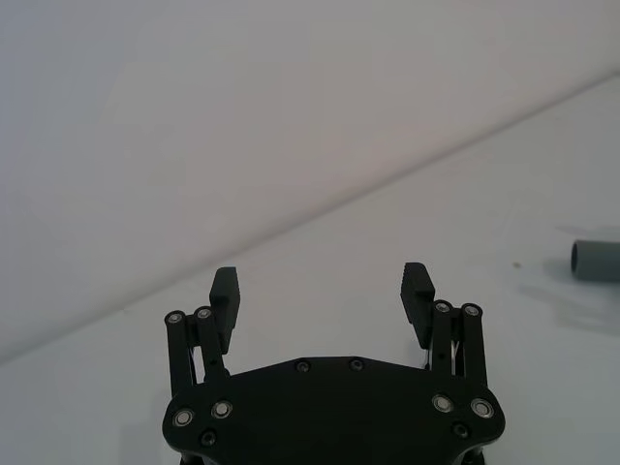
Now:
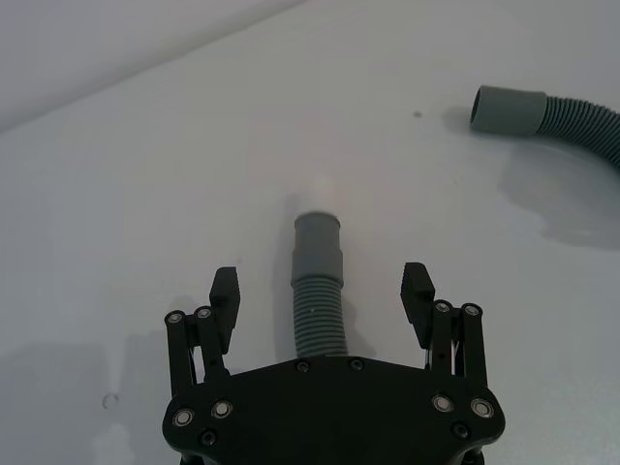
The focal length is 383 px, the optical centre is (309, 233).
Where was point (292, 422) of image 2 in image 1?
on the gripper
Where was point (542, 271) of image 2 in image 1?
out of view
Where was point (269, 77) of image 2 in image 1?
[378, 242]
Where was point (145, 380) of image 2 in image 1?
out of view
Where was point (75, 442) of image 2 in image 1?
out of view
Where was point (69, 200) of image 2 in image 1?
hidden
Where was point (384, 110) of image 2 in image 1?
[485, 264]
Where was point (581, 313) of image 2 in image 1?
out of view
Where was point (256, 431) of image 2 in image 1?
on the gripper
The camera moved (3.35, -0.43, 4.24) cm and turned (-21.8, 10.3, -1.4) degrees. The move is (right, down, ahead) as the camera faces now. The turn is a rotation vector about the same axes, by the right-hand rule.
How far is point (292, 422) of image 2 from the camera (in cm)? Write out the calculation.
Match in image 1: it moves with the camera, so can't triangulate
Estimated depth ≈ 9.2 cm
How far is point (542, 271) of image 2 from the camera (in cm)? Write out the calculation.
Match in image 1: out of view, so can't triangulate
Estimated depth ≈ 21.5 cm
